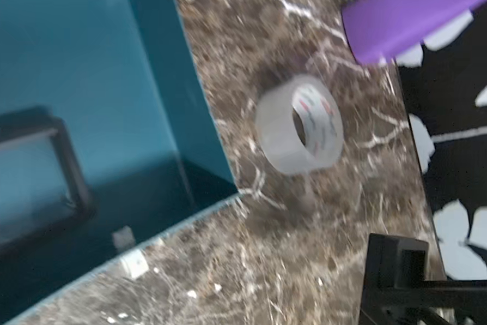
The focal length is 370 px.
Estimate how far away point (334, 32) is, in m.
0.56
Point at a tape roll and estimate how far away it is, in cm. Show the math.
Location: (299, 148)
Opposite edges: (288, 82), (309, 170)
Size in pixels = sqrt((309 - 288)^2 + (170 - 82)^2) = 90 px
Physical size ≈ 9.2 cm
Distance from the camera = focal length * physical size / size in pixels = 370 * 9.2 / 90 = 37.8 cm
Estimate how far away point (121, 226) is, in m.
0.29
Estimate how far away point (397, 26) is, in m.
0.52
